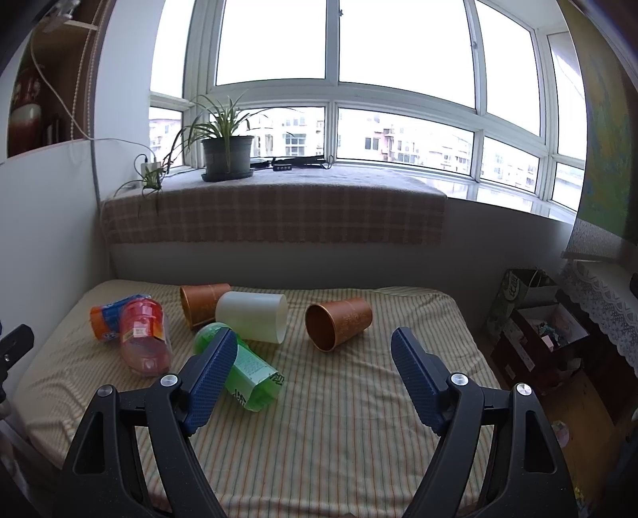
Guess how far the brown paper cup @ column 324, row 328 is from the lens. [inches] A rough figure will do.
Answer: Approximately 14 inches.
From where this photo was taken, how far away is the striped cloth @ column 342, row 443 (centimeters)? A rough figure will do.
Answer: About 22 centimeters.
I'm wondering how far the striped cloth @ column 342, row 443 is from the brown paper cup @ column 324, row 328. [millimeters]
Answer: They're about 181 millimeters apart.
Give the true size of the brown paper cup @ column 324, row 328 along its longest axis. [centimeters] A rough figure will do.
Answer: 10 centimeters, roughly.
